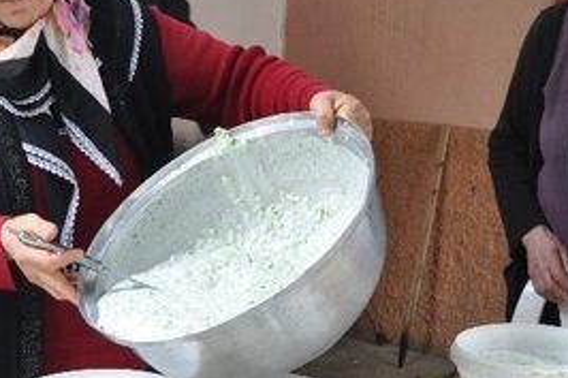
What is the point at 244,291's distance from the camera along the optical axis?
131 cm

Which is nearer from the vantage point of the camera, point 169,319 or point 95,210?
point 169,319

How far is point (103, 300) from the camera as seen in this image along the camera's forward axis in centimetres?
139

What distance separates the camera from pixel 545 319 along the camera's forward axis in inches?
86.6

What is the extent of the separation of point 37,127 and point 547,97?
1.13m

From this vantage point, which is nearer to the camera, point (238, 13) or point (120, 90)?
point (120, 90)

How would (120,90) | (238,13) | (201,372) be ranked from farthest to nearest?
(238,13)
(120,90)
(201,372)

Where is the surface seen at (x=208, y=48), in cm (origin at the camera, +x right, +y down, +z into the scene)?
(-13, -25, 192)

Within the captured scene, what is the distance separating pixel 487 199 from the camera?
4.09 m

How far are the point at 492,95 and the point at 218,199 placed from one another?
2736 millimetres

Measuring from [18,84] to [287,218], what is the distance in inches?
19.9

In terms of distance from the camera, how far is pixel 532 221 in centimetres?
222

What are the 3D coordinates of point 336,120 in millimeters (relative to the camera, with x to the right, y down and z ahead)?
(74, -95, 1500)

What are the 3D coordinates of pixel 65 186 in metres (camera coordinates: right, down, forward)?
(-0.33, 0.00, 1.69)

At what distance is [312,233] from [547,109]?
110cm

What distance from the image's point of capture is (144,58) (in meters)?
1.85

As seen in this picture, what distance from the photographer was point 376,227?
4.35 ft

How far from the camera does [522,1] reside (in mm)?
3984

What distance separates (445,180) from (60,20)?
2.67 meters

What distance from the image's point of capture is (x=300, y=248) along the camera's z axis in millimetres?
1337

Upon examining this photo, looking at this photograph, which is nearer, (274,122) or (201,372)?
(201,372)

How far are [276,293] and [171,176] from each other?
37 centimetres

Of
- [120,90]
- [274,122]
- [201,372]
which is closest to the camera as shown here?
[201,372]
